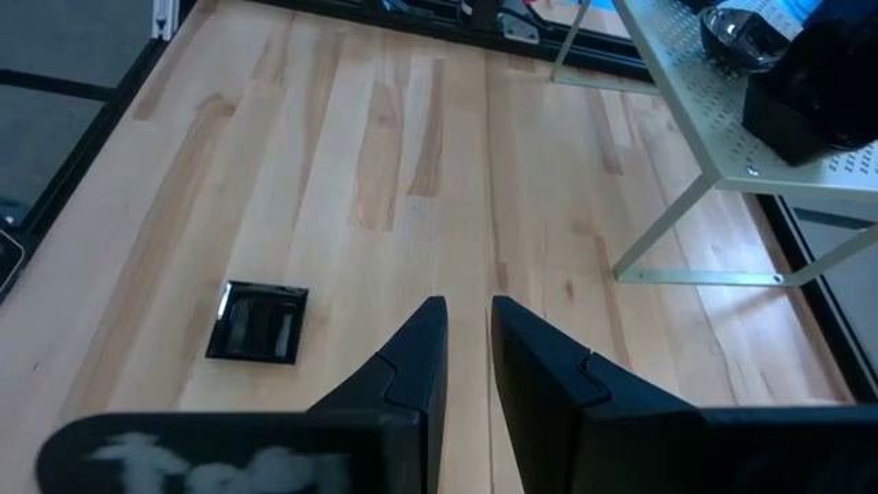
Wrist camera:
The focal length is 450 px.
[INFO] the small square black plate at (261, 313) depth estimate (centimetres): 34.1
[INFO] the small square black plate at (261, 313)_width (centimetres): 6.2
